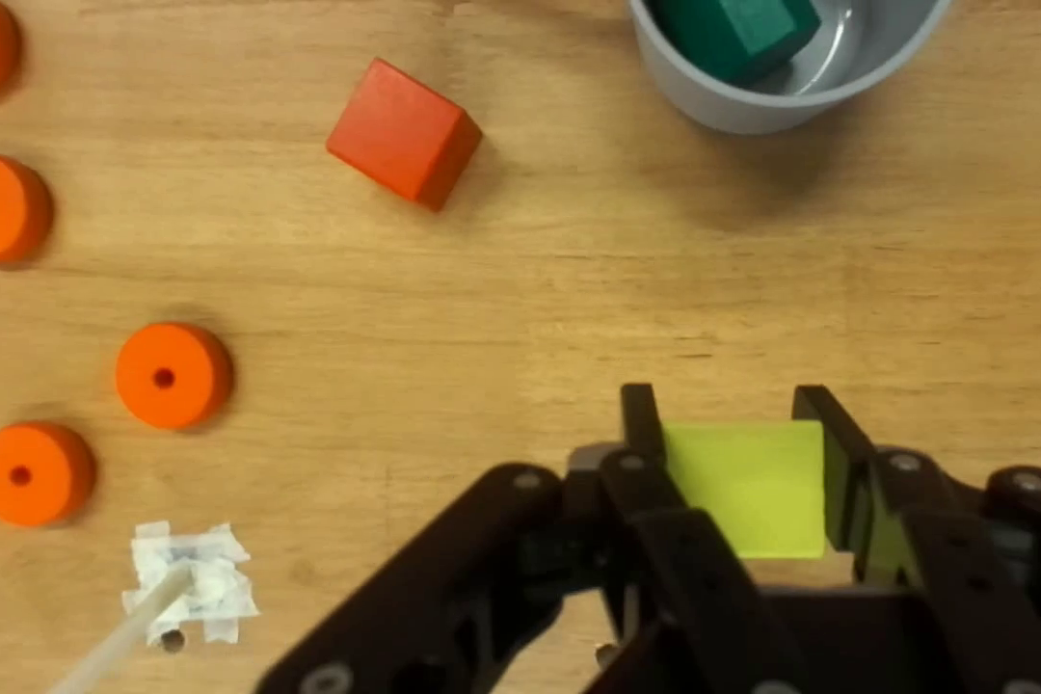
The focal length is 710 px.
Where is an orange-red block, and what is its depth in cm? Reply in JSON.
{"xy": [401, 134], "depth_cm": 21.4}
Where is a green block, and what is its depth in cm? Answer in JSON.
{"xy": [747, 33], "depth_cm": 19.6}
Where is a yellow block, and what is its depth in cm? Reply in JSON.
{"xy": [747, 492], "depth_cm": 14.6}
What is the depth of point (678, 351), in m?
0.244
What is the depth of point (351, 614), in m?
0.089
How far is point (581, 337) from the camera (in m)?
0.246
